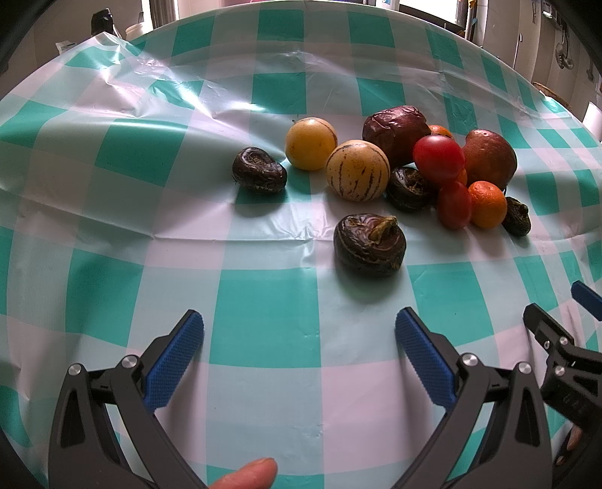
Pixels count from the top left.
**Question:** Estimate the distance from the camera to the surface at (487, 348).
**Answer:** Depth: 9.7cm.

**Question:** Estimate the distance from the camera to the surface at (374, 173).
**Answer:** Depth: 14.0cm.

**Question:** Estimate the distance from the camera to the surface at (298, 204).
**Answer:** Depth: 16.5cm.

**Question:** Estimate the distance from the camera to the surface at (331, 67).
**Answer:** Depth: 19.7cm.

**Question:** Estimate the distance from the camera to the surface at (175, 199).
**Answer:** Depth: 14.6cm.

